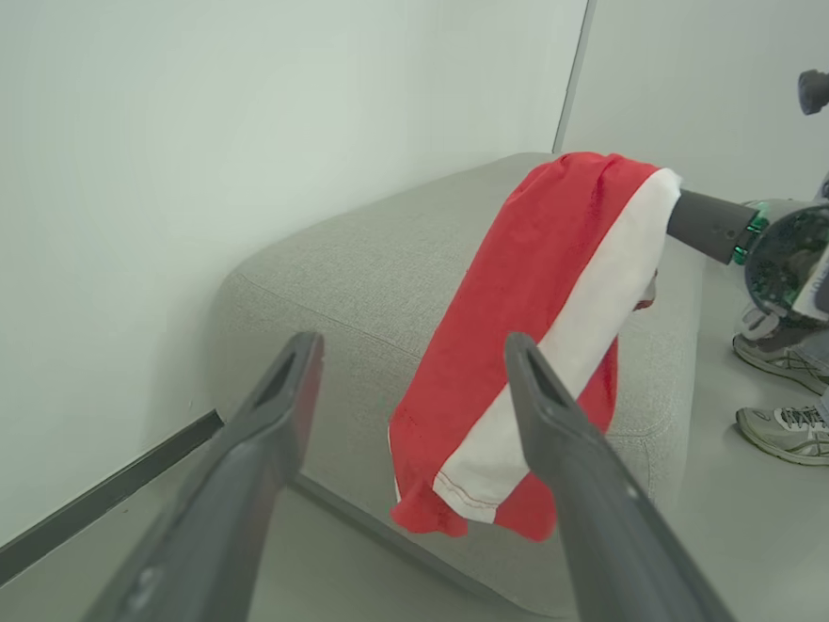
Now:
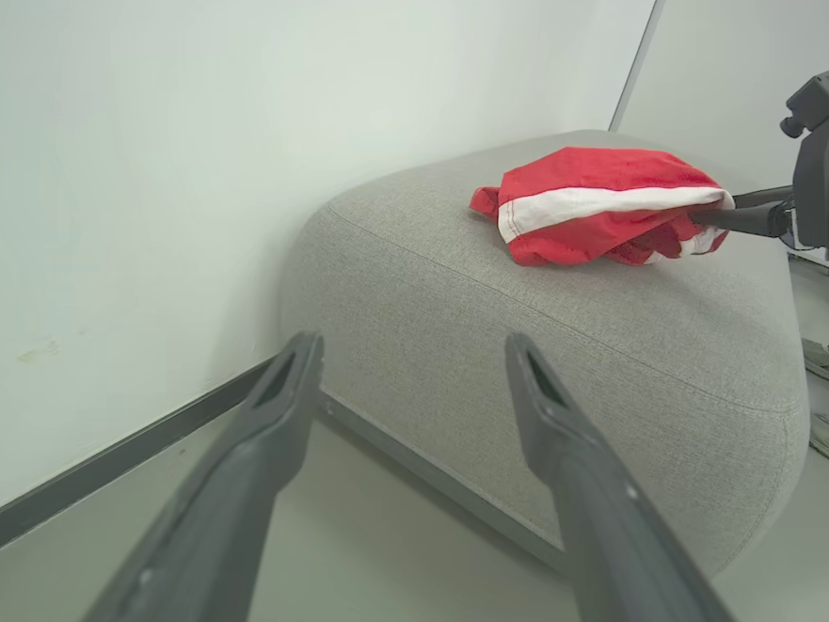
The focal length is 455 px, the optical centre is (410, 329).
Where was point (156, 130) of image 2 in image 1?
[56, 225]
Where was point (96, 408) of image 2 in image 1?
[32, 481]
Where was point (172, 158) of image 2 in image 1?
[76, 247]
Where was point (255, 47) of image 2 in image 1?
[146, 136]
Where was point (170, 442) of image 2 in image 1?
[115, 503]
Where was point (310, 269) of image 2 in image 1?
[224, 331]
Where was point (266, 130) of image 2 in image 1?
[170, 206]
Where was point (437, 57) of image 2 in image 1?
[343, 113]
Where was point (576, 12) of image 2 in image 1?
[491, 47]
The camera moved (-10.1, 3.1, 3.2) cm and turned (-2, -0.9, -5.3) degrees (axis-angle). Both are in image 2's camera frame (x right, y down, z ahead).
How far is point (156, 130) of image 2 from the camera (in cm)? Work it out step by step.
In image 1: (56, 225)
Lens distortion: too large to triangulate
Depth by eye ≈ 40.1 cm
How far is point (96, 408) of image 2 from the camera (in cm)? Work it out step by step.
In image 1: (32, 481)
Lens distortion: too large to triangulate
Depth by eye ≈ 48.5 cm
